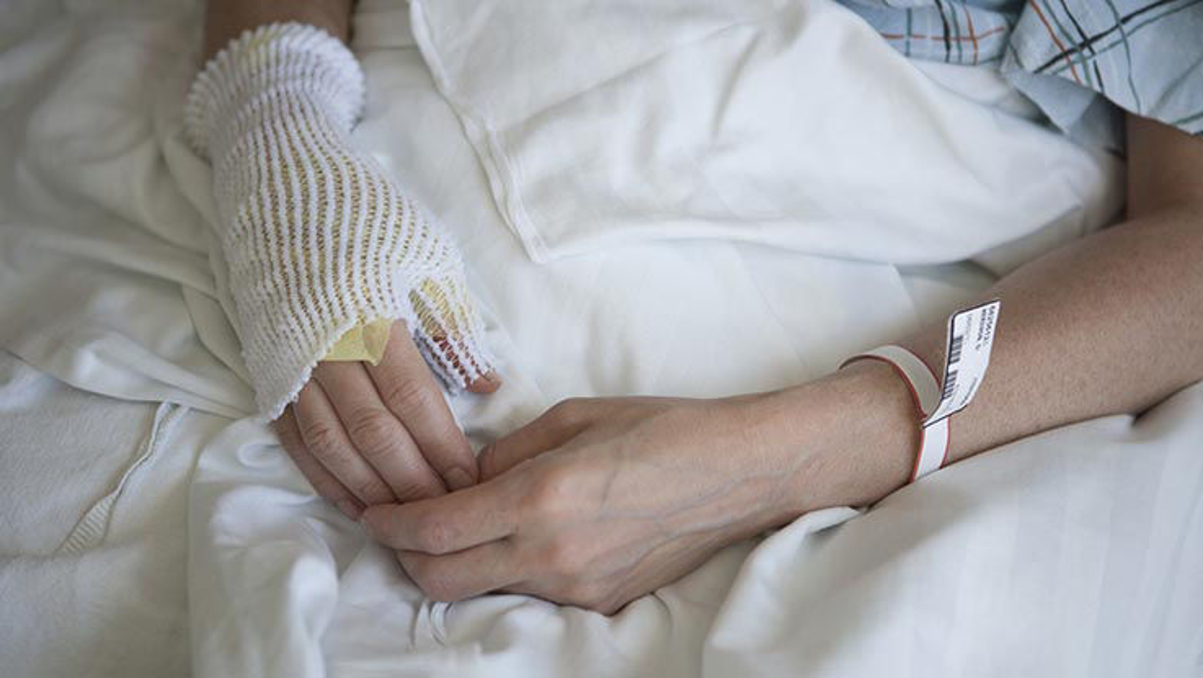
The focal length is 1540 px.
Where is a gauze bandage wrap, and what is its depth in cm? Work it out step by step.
Location: (317, 216)
Edge pixels: (235, 40), (454, 389)
Size in pixels = sqrt((454 - 235)^2 + (389 - 40)^2) = 412 px
Real size: about 16.0 cm
Depth = focal length * real size / size in pixels = 1540 * 16.0 / 412 = 59.8 cm
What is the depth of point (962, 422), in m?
0.584
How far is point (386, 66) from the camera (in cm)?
69.0
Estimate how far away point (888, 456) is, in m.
0.582
